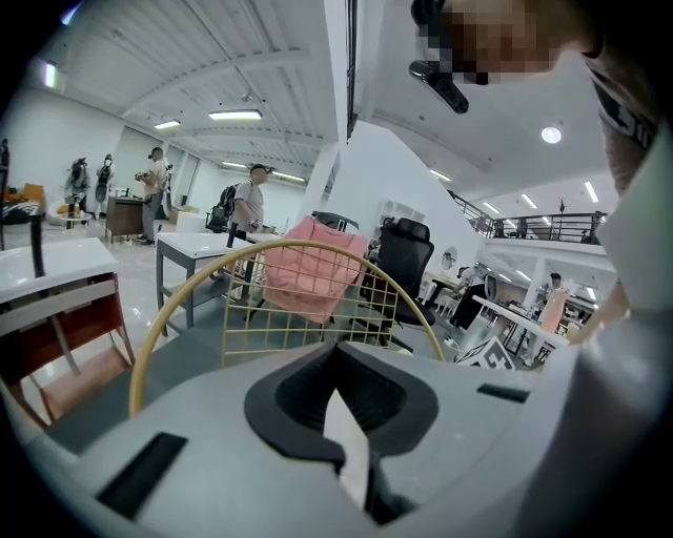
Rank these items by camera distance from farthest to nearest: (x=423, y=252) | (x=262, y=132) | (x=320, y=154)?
(x=262, y=132) > (x=320, y=154) > (x=423, y=252)

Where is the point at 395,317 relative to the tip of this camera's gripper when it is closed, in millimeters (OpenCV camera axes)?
(387, 291, 846)

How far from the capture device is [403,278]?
53.83 inches

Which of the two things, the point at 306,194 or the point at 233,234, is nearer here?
the point at 233,234

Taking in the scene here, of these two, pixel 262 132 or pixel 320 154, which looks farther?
pixel 262 132

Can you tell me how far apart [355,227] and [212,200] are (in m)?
5.380

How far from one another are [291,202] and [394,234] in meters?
4.458

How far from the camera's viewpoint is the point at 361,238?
1441 millimetres

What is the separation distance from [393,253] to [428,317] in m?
0.666

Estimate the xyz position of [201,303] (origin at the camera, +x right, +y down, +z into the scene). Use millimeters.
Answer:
(-856, 246, 822)

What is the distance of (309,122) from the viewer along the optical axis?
232.3 centimetres

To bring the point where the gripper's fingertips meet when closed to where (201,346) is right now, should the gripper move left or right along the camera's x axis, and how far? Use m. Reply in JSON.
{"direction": "left", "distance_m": 0.761}

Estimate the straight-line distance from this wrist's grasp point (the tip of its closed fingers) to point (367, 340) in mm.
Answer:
1383

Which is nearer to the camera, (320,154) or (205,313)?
(205,313)

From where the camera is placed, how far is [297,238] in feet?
4.331

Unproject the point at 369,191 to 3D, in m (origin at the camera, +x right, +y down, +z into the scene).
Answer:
(0.775, -1.638, 3.298)

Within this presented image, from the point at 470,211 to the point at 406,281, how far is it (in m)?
6.130

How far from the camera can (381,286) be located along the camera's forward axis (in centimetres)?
137.9

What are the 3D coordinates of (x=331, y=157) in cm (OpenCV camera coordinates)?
(-5.5, -191.4, 247.9)

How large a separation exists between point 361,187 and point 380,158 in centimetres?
89.8

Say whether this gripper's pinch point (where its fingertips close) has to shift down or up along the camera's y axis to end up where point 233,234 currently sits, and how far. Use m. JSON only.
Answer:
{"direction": "up", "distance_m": 0.263}

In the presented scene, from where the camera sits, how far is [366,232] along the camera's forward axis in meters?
3.378

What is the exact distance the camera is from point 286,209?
4.979m

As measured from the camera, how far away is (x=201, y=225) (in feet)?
10.679

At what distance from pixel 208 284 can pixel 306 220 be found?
39.94 inches

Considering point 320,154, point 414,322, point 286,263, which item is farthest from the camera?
point 320,154

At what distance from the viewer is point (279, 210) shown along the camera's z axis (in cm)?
496.9
